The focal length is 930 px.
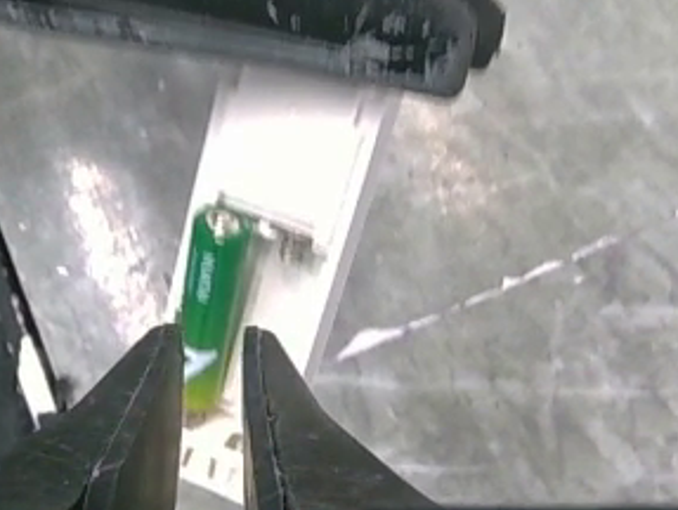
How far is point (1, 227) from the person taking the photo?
0.355 meters

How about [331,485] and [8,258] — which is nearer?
[331,485]

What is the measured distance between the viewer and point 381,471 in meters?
0.090

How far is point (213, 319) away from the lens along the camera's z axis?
170mm

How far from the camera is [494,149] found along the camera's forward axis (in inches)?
13.85

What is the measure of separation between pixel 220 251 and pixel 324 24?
0.150 feet

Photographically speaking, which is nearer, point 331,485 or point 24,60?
point 331,485

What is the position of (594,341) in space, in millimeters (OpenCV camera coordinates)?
(90, 31, 343)

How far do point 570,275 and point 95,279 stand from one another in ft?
0.580

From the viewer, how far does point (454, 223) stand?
1.146 feet

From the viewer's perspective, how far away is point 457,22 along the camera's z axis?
0.459 feet

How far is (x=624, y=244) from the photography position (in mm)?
347

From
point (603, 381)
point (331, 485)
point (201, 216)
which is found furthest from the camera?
point (603, 381)

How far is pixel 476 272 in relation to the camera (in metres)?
0.347

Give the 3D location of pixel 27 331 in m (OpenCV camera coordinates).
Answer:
(-0.121, 0.030, 0.350)

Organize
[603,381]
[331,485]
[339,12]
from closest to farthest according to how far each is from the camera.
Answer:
[331,485] → [339,12] → [603,381]

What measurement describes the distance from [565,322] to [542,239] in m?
0.031

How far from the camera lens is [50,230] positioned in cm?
35.4

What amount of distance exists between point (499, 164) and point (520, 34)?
0.051 meters

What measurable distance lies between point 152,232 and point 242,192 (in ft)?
0.648

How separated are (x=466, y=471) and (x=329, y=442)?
10.01 inches

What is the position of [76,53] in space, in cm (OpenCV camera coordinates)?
(-10.5, -8.1, 36.2)
